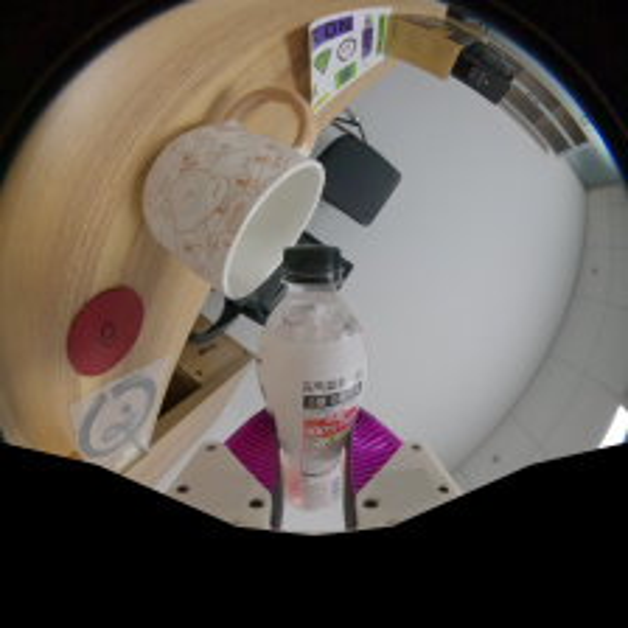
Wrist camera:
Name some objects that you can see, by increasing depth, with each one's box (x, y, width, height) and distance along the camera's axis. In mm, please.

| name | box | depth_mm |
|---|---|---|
| white patterned mug | [143, 87, 182, 213] | 86 |
| black office chair | [188, 233, 165, 112] | 858 |
| black office chair | [317, 109, 84, 118] | 1017 |

